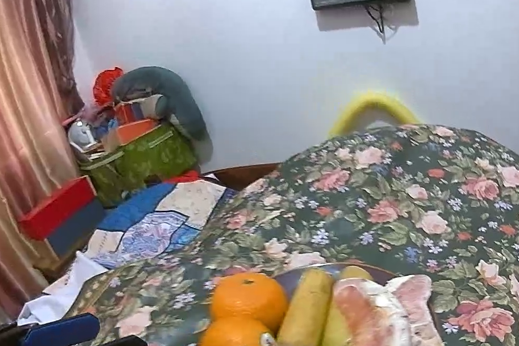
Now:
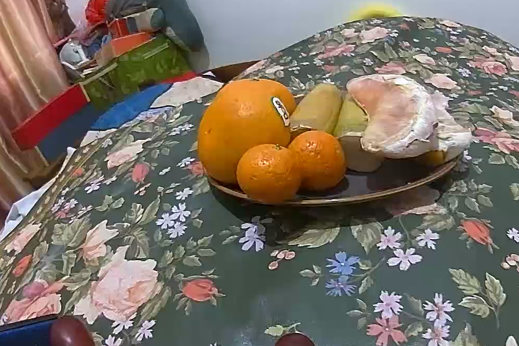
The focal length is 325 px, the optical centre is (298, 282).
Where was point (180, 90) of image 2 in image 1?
[184, 193]
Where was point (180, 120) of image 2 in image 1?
[183, 285]
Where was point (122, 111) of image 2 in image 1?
[128, 213]
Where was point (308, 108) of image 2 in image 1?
[295, 324]
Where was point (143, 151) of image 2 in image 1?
[151, 326]
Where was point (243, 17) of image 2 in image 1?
[244, 107]
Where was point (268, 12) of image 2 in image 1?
[268, 102]
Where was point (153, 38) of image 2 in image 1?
[158, 126]
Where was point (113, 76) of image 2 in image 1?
[120, 164]
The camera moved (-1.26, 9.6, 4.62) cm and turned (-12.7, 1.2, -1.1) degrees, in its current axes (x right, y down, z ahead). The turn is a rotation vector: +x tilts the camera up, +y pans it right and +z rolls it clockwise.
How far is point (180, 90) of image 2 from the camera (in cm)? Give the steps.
Match in image 1: (184, 193)
Lens distortion: too large to triangulate
Estimated depth ≈ 83.3 cm
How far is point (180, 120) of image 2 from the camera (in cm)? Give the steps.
Match in image 1: (183, 285)
Lens distortion: too large to triangulate
Estimated depth ≈ 30.2 cm
